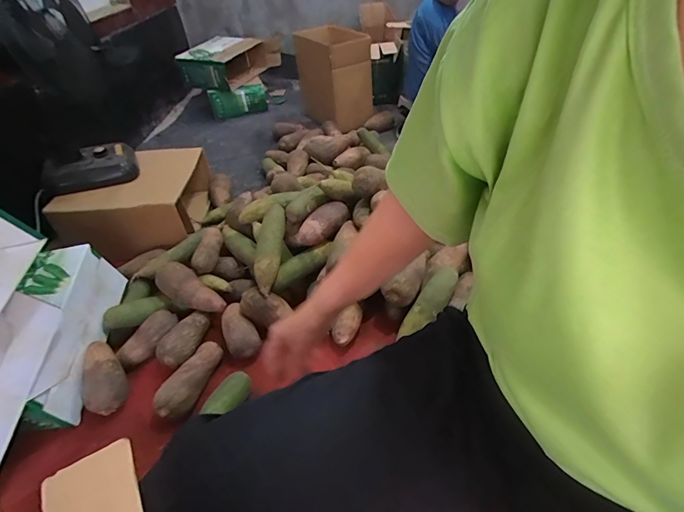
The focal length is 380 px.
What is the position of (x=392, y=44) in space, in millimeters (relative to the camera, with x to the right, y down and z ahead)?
(228, -962, 1731)

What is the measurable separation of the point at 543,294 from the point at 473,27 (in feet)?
0.53

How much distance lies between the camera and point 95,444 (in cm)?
72.9

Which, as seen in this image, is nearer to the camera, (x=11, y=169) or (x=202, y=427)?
(x=202, y=427)

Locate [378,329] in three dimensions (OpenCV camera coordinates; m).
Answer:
(0.079, 0.160, 0.834)

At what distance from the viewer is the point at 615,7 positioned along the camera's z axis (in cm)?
16.2

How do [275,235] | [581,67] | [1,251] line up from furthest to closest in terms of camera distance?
[275,235], [1,251], [581,67]

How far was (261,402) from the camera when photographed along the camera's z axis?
1.132 feet

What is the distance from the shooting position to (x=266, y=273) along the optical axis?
0.81m

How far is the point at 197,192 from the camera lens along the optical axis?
1.33m

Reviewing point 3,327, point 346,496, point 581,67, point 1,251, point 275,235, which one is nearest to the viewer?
point 581,67

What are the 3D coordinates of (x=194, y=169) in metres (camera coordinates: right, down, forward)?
(-0.481, -0.281, 1.243)

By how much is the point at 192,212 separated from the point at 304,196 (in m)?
0.64

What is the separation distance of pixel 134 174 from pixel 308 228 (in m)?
0.64

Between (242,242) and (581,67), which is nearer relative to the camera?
(581,67)

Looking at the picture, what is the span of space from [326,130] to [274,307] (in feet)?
3.11

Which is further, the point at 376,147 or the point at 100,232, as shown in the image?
the point at 376,147

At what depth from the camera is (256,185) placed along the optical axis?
1.40 m

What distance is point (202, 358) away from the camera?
2.544 feet

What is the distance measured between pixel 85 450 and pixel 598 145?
2.967ft

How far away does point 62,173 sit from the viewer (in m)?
1.08

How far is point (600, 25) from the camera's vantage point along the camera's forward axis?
16.6 cm

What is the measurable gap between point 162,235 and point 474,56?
1.11 meters
